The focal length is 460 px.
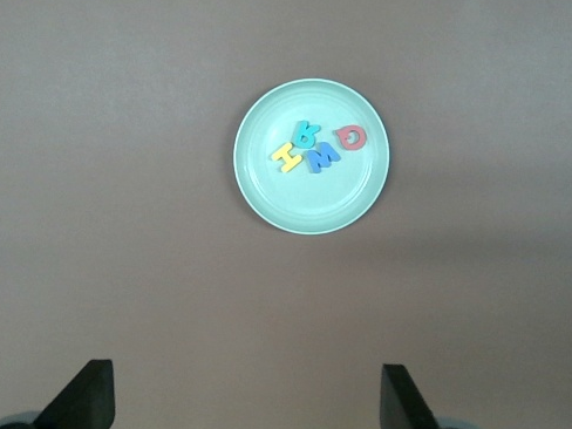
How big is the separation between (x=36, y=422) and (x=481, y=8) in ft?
2.08

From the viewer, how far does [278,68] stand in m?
0.58

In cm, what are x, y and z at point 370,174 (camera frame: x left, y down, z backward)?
(-11.1, -5.3, -59.9)

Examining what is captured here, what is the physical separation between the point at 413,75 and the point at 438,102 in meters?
0.05

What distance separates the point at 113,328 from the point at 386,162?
451 millimetres

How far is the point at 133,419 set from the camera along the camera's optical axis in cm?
68.3

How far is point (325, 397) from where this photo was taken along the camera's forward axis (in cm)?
67.9

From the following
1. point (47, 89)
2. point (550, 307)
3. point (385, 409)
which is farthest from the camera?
point (550, 307)

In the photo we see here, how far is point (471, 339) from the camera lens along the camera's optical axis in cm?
66.3

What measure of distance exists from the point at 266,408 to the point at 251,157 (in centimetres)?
37.7

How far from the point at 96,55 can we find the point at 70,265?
289mm

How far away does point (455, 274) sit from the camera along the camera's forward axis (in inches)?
25.31

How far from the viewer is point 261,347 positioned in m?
0.66

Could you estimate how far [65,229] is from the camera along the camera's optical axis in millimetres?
623

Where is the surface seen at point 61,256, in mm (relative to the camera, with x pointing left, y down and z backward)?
(316, 59, -631)

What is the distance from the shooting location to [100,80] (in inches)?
23.00

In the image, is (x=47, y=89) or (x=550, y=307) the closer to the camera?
(x=47, y=89)

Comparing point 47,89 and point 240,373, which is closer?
point 47,89

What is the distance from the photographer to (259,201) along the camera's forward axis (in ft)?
1.98

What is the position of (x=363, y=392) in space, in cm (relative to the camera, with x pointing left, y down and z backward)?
(-11.6, 26.5, -67.8)

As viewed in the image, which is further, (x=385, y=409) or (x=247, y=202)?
(x=247, y=202)

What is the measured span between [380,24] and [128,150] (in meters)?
0.37

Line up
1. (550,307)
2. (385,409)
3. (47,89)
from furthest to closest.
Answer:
(550,307) → (47,89) → (385,409)
